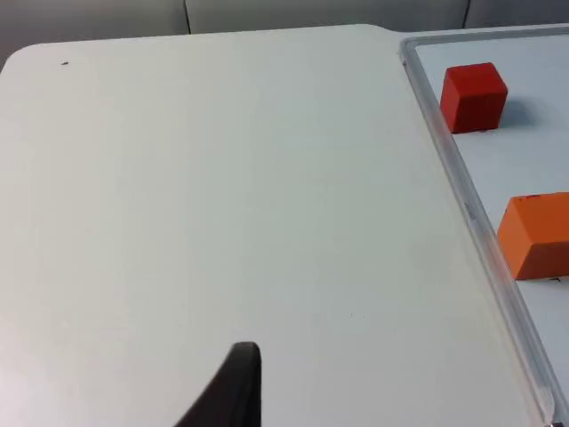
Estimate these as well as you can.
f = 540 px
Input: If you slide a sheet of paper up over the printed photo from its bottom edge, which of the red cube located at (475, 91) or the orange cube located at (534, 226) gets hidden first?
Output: the orange cube
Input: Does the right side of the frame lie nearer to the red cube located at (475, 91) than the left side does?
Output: yes
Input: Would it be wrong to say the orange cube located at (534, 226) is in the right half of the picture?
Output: no
